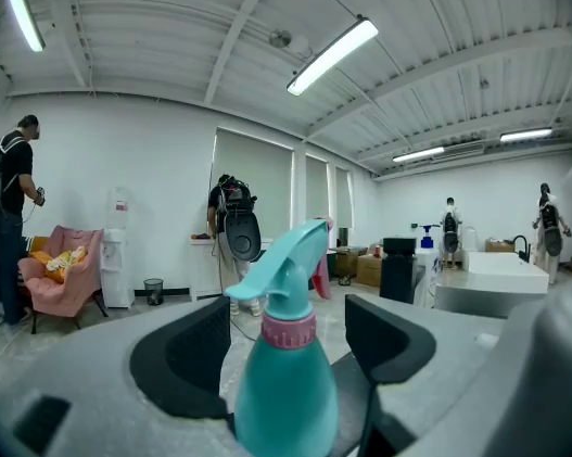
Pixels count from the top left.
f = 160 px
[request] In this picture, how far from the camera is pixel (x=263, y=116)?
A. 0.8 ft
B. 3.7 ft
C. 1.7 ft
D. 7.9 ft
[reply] D
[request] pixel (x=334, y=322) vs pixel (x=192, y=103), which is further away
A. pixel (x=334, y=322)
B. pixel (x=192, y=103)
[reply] B
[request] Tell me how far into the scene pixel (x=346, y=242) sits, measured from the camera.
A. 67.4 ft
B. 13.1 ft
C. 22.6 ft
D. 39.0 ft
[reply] B
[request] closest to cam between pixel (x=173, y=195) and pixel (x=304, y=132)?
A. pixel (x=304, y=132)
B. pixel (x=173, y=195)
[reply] B
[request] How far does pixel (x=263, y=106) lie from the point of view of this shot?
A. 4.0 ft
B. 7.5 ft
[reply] B
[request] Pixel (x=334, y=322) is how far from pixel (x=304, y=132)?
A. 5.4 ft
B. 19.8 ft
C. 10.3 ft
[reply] C
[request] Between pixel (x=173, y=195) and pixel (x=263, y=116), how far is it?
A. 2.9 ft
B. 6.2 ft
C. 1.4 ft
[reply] B
